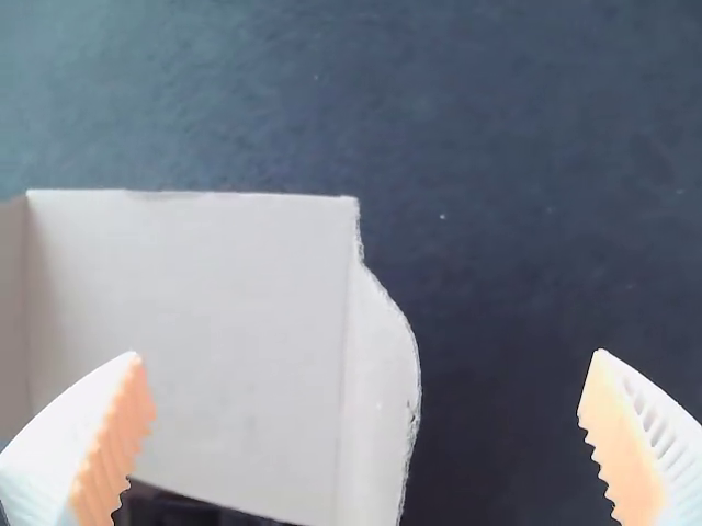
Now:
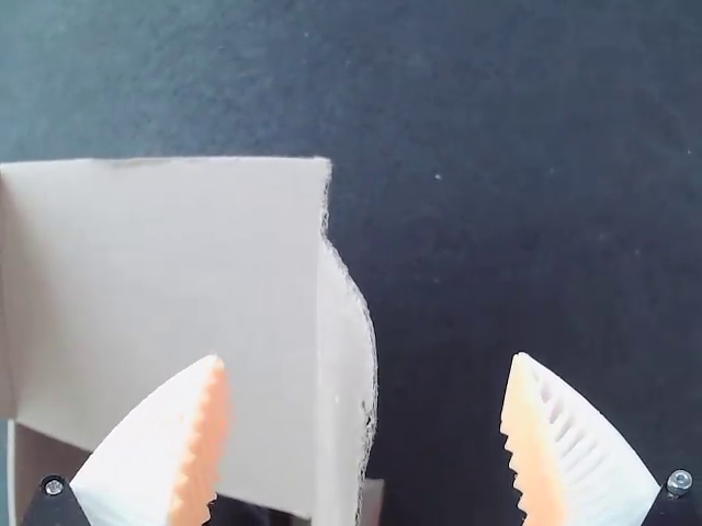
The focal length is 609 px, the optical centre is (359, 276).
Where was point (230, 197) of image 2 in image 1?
[259, 229]
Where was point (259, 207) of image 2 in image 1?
[286, 239]
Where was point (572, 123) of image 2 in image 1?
[570, 165]
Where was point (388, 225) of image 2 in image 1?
[395, 262]
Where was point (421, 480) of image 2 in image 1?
[425, 504]
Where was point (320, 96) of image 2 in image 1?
[330, 138]
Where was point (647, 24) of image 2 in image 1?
[643, 68]
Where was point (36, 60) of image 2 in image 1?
[47, 90]
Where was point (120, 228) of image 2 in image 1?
[147, 255]
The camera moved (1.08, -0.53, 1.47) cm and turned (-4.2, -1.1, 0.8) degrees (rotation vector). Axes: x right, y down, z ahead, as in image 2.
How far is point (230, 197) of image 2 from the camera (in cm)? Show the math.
Same point in image 1: (259, 229)
Lens distortion: small
Without the rotation = (259, 229) rotated by (4.2, 1.1, -0.8) degrees = (269, 185)
Shift in x = 269 - 230 = 39 px
Pixels from centre = 269 - 359 = -90 px
Depth = (focal length * move right - pixels from centre * move ahead) / shift = (609 * 1.08 - (-90) * 1.47) / 39 = (657.72 - (-132.3)) / 39 = 790.02 / 39 = 20.3 cm
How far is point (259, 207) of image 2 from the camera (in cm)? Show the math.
Same point in image 1: (286, 239)
Lens distortion: small
Without the rotation = (286, 239) rotated by (4.2, 1.1, -0.8) degrees = (297, 195)
Shift in x = 297 - 259 = 38 px
Pixels from centre = 297 - 359 = -62 px
Depth = (focal length * move right - pixels from centre * move ahead) / shift = (609 * 1.08 - (-62) * 1.47) / 38 = (657.72 - (-91.14)) / 38 = 748.86 / 38 = 19.7 cm
